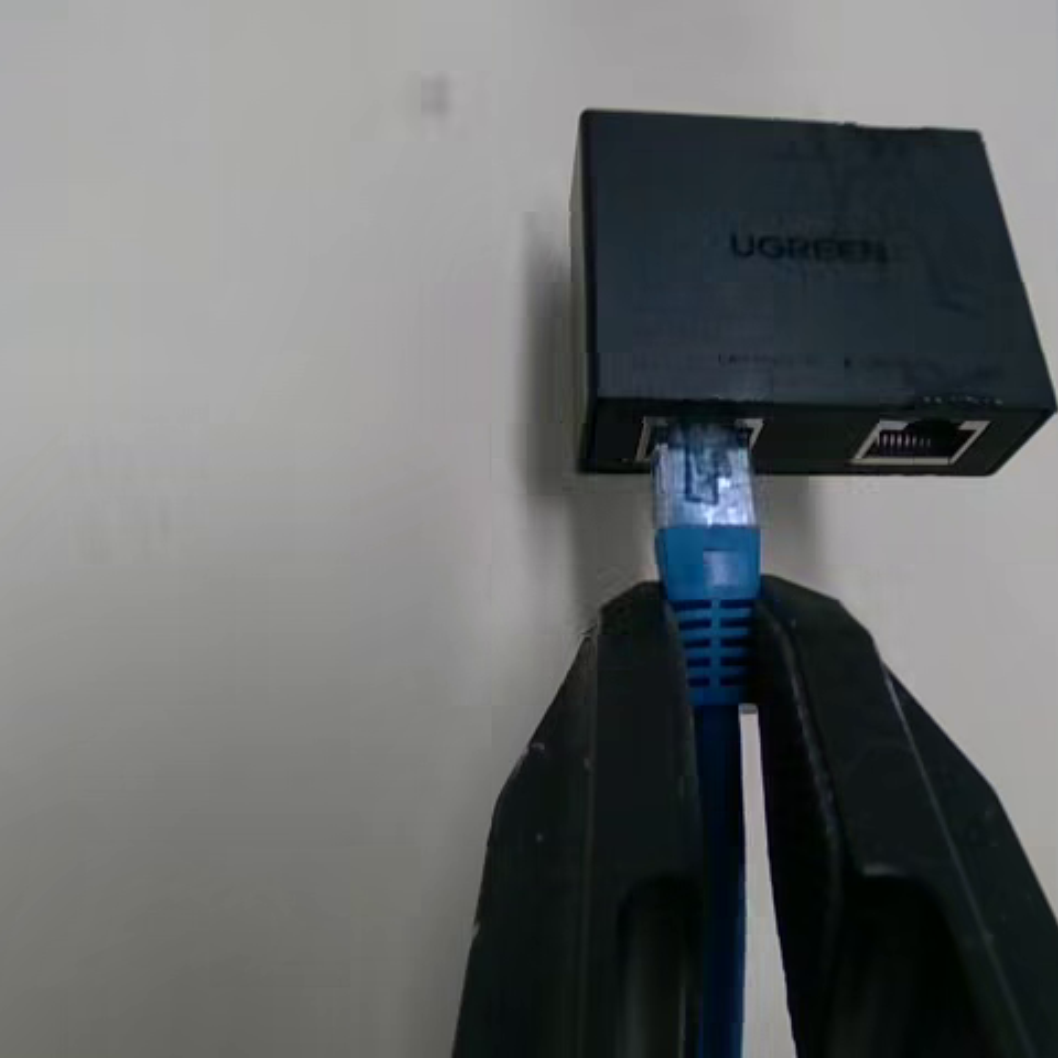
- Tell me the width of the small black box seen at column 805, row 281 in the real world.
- around 5.5 cm
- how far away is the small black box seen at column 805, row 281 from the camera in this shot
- around 10.2 cm
